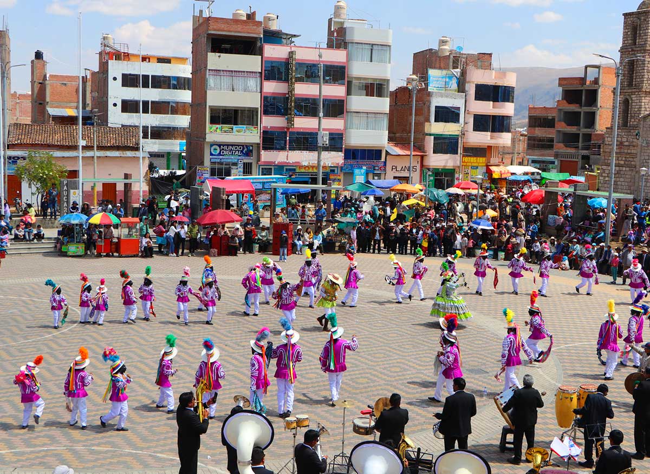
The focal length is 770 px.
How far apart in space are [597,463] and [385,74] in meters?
47.7

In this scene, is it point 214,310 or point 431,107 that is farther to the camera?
point 431,107

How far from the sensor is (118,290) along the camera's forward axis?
82.4 ft

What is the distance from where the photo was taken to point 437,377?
15320mm

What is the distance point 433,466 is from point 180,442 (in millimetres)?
3540

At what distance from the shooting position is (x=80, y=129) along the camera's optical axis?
41344 millimetres

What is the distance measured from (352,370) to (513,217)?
25.1 metres

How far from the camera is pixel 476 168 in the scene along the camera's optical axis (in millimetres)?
64562

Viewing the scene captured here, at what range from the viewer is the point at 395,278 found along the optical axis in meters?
23.9

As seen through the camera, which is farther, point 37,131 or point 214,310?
point 37,131

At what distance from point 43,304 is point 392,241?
15814 millimetres

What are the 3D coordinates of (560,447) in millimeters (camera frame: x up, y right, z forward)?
(-3136, 3515, 11422)

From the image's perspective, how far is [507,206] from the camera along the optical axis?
42.4m

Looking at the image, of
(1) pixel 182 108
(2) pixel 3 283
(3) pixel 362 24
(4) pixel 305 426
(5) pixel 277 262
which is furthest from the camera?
(1) pixel 182 108

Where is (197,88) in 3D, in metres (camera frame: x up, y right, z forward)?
(10.27, -8.82, 52.97)

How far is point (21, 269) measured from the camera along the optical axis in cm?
2873

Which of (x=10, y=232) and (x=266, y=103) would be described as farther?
(x=266, y=103)

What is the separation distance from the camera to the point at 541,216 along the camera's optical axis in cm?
4072

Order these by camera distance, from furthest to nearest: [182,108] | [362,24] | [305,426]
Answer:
[182,108] > [362,24] > [305,426]

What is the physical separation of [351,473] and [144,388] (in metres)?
6.10

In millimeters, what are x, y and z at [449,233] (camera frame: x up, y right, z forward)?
(153, 5418, 33406)

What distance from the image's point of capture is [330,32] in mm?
58469

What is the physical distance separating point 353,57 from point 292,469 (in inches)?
1821
